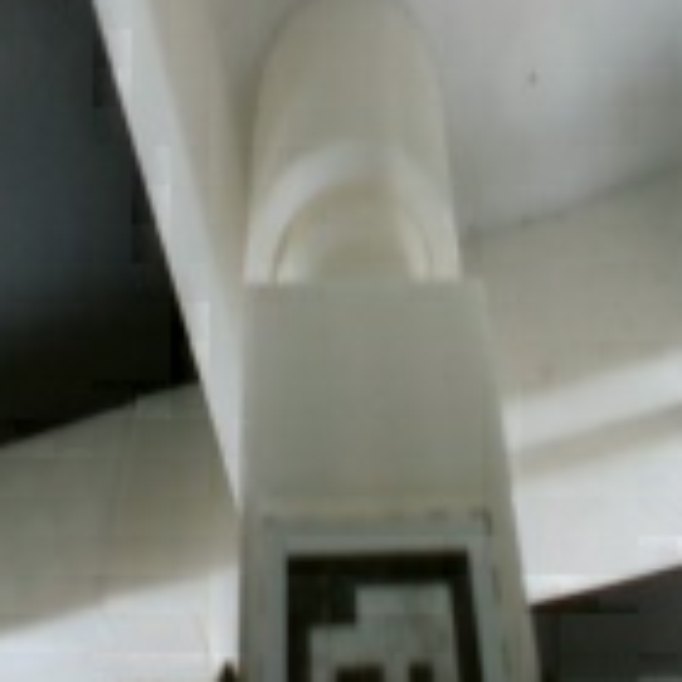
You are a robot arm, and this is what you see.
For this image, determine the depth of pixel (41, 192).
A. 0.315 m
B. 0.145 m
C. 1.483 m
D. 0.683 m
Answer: B
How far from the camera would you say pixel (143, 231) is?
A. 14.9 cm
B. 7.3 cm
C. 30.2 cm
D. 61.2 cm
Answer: A
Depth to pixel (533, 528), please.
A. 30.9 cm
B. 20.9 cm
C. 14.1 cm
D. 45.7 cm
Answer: C
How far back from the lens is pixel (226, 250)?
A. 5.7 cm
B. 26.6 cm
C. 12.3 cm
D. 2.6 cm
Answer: C
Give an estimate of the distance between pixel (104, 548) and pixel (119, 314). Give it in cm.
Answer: 2.7 cm.
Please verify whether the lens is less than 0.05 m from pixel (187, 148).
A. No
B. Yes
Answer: A
